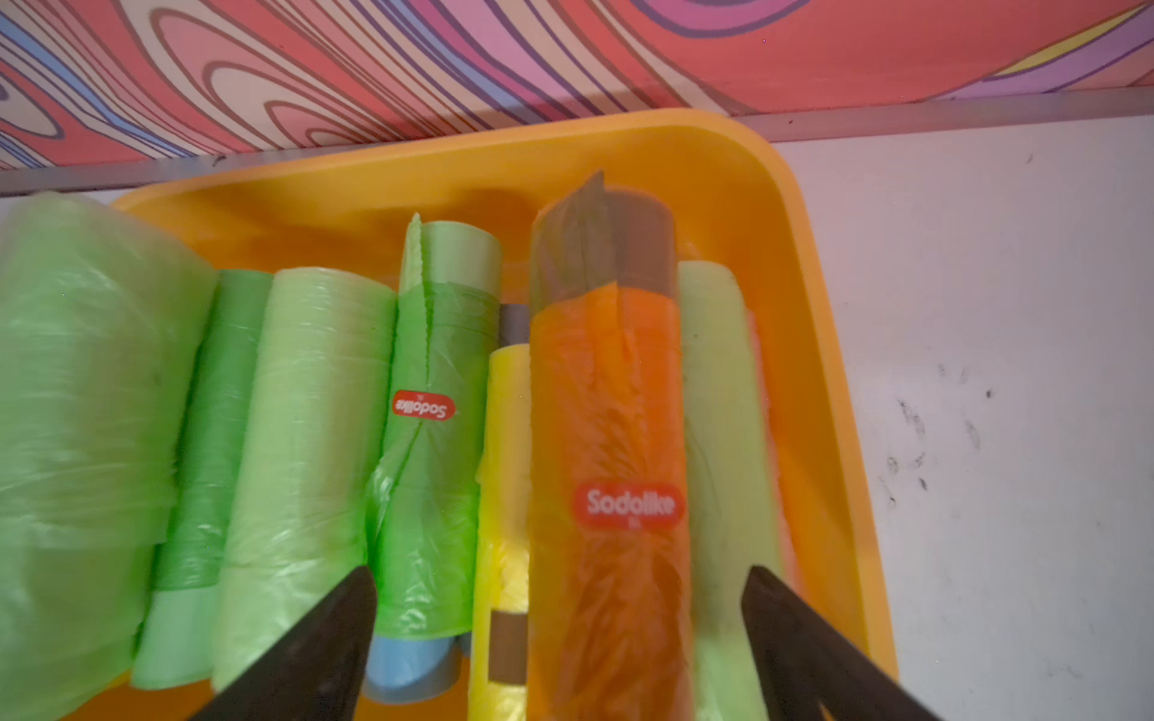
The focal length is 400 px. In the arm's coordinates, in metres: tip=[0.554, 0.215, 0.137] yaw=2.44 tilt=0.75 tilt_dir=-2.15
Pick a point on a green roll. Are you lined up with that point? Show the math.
Green roll: at (294, 547)
Going straight down, the gripper lands at: (560, 589)
Offset right in the picture ~ -0.094 m
Offset up in the picture ~ 0.003 m
Picture right, in the arm's axes = (cos(yaw), sin(yaw)) = (cos(2.44), sin(2.44)) = (-0.764, 0.645)
Picture up, in the arm's axes = (-sin(yaw), cos(yaw)) = (-0.645, -0.764)
Move = offset right * picture right + offset up * picture up = -0.094 * (-0.764, 0.645) + 0.003 * (-0.645, -0.764) = (0.070, -0.063) m
New position = tip + move = (0.554, 0.215) + (0.070, -0.063) = (0.624, 0.152) m
Length of the move = sqrt(0.070**2 + (-0.063)**2) = 0.094 m
Lined up (within 0.02 m)? 0.094 >= 0.02, so no
